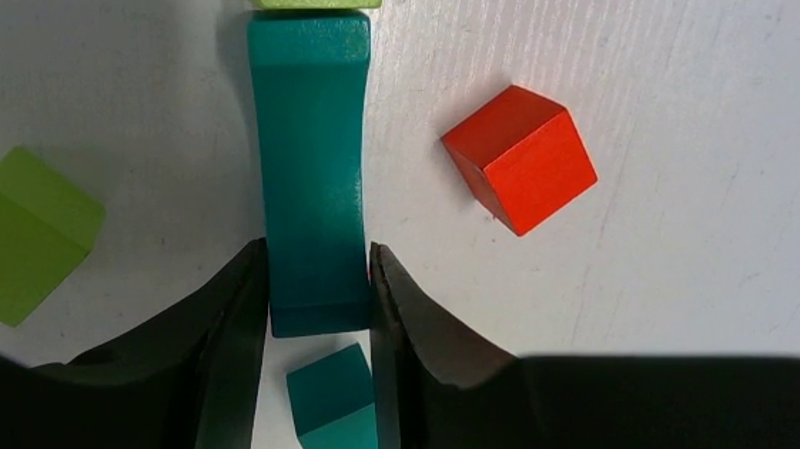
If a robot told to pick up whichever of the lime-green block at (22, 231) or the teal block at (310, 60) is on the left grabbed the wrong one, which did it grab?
The teal block.
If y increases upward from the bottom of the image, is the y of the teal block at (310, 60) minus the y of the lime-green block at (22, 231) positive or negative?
Positive.
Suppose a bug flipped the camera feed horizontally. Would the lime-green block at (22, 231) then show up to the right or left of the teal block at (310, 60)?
Right.
